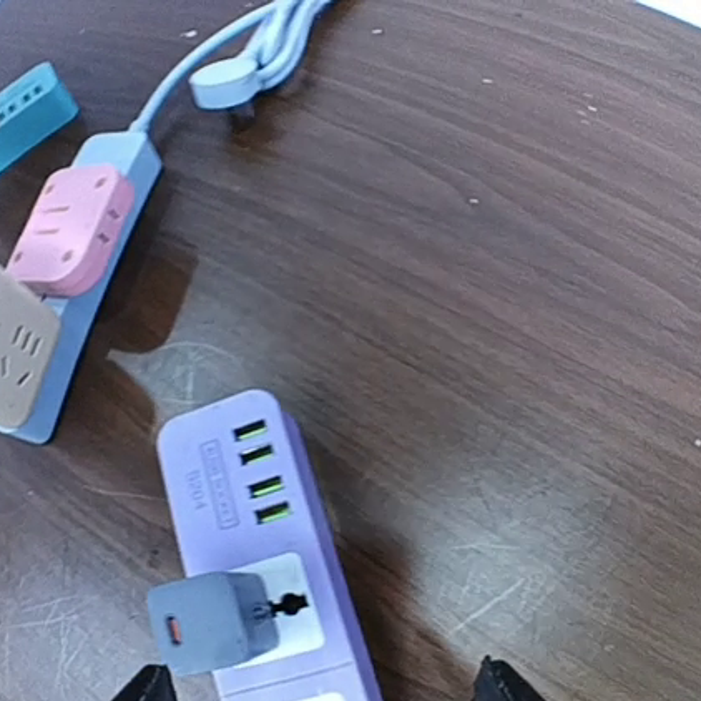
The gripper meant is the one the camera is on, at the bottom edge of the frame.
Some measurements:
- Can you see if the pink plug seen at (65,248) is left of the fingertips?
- yes
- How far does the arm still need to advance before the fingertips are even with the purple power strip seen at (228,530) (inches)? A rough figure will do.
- About 4 inches, forward only.
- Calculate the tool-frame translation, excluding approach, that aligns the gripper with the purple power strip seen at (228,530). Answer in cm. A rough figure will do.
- Shift 3 centimetres to the left and 3 centimetres down.
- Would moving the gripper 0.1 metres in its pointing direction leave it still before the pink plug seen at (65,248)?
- yes
